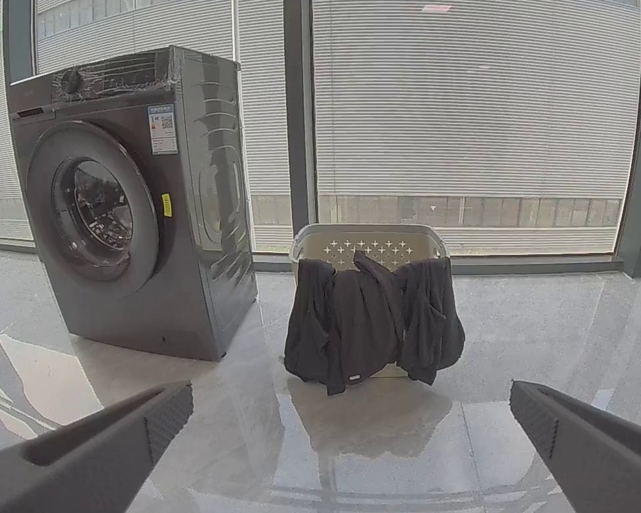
[INFO] the black clothes at (x=372, y=319) range from camera: 718 millimeters.
[INFO] the point at (x=336, y=93) camera depth: 1115 millimeters.
[INFO] depth of the point at (x=179, y=222): 749 millimeters.
